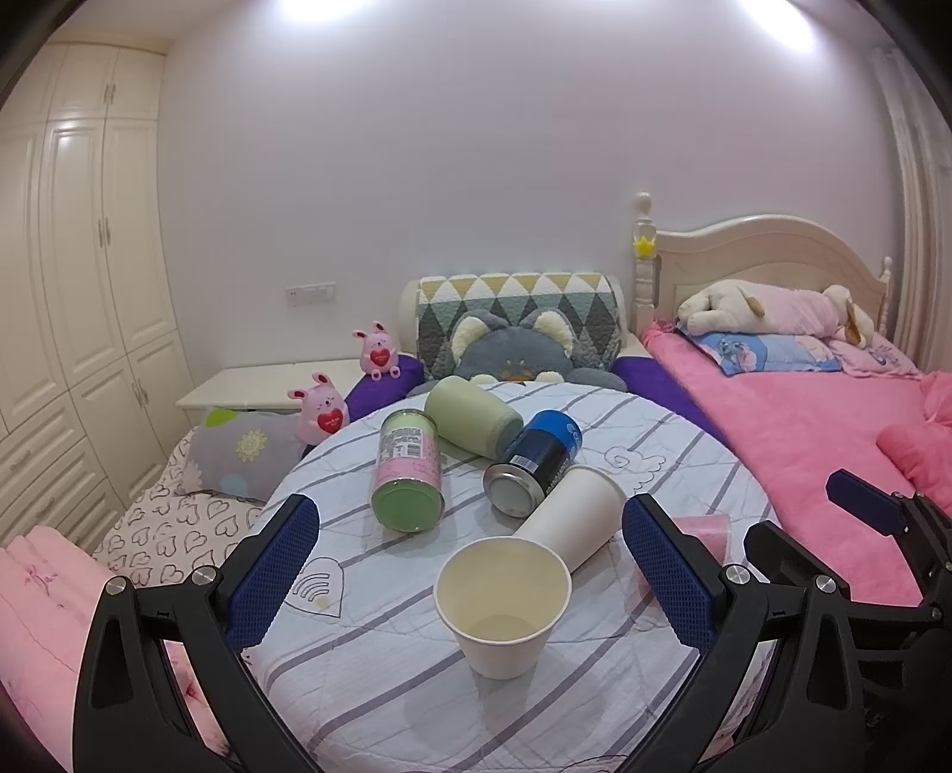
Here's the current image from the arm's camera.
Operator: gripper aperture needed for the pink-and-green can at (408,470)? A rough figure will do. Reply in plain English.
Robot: Side to side, the width of the pink-and-green can at (408,470) is about 60 mm.
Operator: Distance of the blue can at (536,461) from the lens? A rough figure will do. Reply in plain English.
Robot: The blue can at (536,461) sits 321 mm from the camera.
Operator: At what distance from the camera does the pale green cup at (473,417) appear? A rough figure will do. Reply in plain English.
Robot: The pale green cup at (473,417) appears at a camera distance of 412 mm.
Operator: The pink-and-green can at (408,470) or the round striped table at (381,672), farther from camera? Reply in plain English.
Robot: Of the pair the pink-and-green can at (408,470) and the round striped table, the one farther out is the pink-and-green can.
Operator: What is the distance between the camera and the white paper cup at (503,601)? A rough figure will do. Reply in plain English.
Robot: From the viewpoint of this photo, the white paper cup at (503,601) is 222 mm away.
